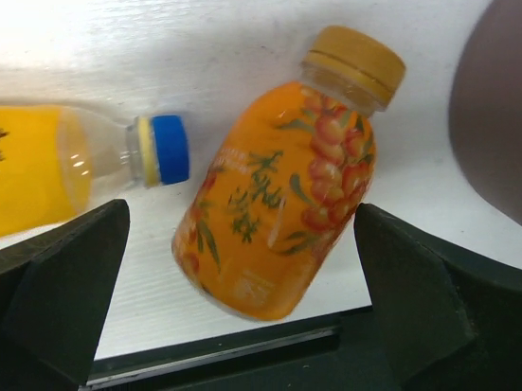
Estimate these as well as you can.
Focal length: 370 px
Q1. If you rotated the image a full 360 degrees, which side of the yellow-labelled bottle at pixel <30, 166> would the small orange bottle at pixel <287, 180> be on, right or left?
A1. right

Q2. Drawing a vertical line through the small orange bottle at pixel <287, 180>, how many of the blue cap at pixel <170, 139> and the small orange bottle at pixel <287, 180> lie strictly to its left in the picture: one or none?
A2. one

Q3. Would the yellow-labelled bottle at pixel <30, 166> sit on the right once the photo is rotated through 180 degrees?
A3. yes

